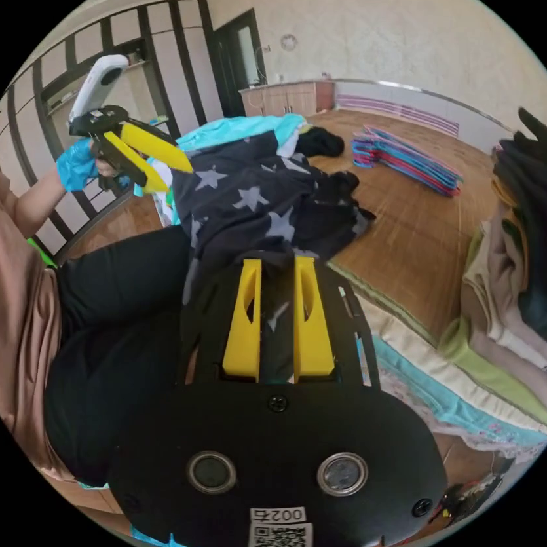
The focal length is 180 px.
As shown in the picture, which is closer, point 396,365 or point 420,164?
point 396,365

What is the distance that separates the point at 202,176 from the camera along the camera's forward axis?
37.9 centimetres

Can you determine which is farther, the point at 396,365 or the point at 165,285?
the point at 165,285

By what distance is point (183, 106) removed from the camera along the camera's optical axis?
1.782 m

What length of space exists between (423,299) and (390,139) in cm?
61.9

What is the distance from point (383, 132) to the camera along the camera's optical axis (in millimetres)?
485

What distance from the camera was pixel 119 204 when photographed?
205.1 cm

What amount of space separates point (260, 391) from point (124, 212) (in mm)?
2810

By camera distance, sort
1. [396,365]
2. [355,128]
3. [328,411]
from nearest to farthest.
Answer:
[328,411] → [396,365] → [355,128]

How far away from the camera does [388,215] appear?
0.317 meters

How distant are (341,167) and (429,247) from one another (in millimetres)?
344

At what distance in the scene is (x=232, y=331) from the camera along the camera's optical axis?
0.073 metres

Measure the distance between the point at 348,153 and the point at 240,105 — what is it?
109.33 inches

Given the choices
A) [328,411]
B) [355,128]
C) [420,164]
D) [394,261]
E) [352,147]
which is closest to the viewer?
[328,411]

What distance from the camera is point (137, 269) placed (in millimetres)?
281

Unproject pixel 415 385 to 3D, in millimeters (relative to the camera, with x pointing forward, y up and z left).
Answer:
(186, -165, -201)

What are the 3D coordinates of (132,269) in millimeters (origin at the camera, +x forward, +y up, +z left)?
(278, 3, 258)

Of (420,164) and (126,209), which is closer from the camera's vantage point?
(420,164)

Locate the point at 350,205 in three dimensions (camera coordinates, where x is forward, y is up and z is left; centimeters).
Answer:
(30.7, 12.5, -14.3)

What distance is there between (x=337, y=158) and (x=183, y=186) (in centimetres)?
48.0

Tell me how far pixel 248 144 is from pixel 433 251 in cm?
51.8

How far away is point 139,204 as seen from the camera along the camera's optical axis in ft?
6.189

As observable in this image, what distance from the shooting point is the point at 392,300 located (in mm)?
222
